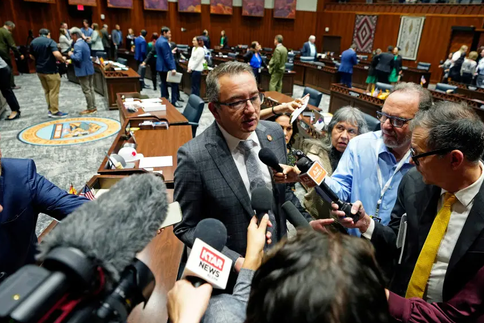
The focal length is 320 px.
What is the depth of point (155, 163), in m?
3.125
